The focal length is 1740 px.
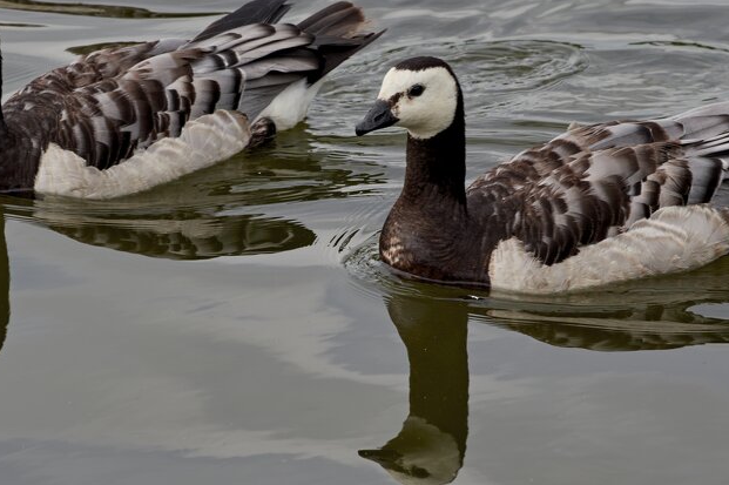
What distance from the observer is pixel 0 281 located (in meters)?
10.5

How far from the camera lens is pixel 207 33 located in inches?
501

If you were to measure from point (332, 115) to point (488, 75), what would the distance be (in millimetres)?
1301

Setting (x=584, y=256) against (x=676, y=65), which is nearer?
(x=584, y=256)

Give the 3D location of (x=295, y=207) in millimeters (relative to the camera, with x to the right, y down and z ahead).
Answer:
(-460, -234, 11554)

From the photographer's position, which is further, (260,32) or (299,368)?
(260,32)

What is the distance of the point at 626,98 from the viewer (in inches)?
512

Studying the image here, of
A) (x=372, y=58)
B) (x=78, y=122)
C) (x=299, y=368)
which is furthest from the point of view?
(x=372, y=58)

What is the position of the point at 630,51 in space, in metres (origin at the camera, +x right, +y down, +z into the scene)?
(2.09, -1.50, 13.68)

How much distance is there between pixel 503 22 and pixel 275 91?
2.65 m

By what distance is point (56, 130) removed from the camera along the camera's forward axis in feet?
38.3

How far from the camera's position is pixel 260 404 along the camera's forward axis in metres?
8.98

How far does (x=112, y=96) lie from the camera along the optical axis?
11899mm

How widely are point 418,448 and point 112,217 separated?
3543 mm

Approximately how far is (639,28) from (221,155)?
3847mm

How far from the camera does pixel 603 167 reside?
10369 millimetres

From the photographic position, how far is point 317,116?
1312 cm

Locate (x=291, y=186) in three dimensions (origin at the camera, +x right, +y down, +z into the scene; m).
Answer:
(-0.50, -0.39, 11.91)

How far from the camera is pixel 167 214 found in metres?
11.5

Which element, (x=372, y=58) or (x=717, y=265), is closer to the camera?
(x=717, y=265)

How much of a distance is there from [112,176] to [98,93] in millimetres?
633

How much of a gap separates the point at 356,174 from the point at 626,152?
2338 mm

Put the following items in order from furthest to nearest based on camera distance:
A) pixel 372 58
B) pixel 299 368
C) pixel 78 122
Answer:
pixel 372 58, pixel 78 122, pixel 299 368
